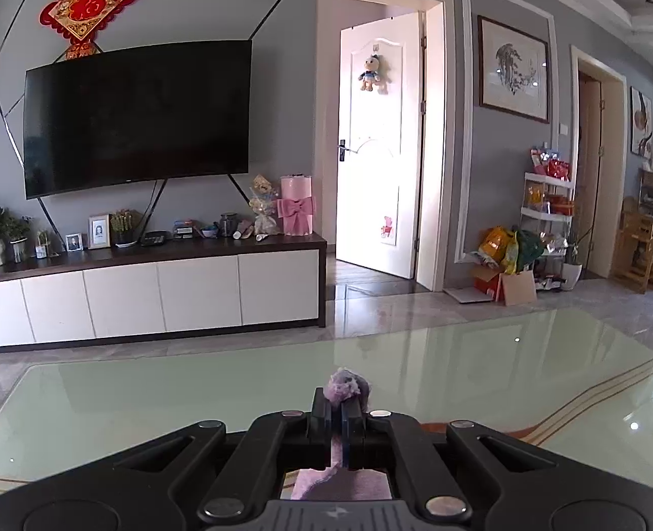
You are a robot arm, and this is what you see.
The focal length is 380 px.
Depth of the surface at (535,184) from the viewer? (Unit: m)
2.39 meters
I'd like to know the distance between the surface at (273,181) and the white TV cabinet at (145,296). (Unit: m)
0.89 meters
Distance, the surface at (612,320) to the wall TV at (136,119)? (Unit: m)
3.13 meters
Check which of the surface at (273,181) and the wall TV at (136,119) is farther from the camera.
The surface at (273,181)
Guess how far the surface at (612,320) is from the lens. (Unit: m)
2.03 meters
